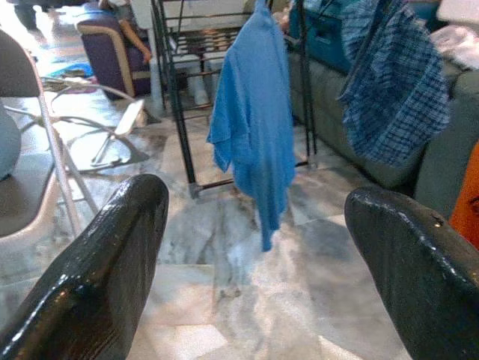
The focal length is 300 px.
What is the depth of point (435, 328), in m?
0.063
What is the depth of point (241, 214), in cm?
118.8
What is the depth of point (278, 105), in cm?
75.0
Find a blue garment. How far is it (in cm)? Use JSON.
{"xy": [394, 97], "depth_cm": 80.6}
